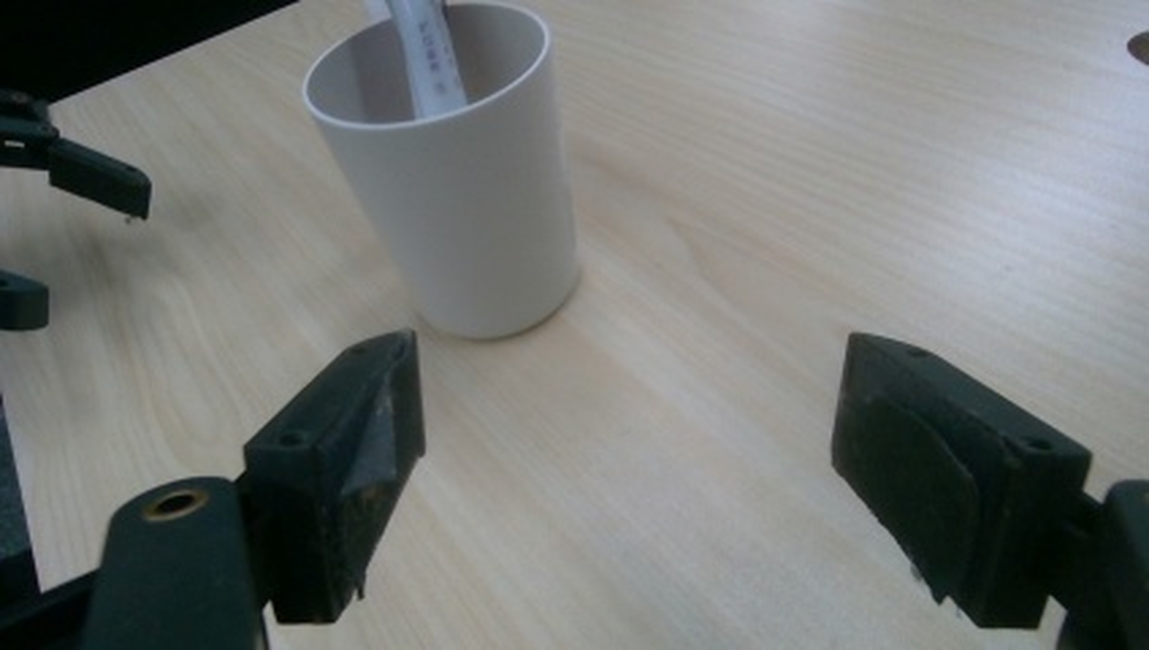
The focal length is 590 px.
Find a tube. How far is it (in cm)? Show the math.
Pixel: (421, 41)
Endpoints: (406, 60), (454, 48)
Size in pixels = sqrt((454 - 406)**2 + (60 - 48)**2) = 49 px
Real size ~ 1.5 cm
Distance = focal length * real size / size in pixels = 590 * 1.5 / 49 = 18.1 cm
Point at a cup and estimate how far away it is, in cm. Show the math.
Pixel: (462, 204)
Endpoints: (348, 180), (563, 153)
Size in pixels = sqrt((563 - 348)**2 + (180 - 153)**2) = 217 px
Real size ~ 6.8 cm
Distance = focal length * real size / size in pixels = 590 * 6.8 / 217 = 18.5 cm
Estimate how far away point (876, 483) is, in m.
0.088
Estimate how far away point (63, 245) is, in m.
0.309
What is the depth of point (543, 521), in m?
0.183
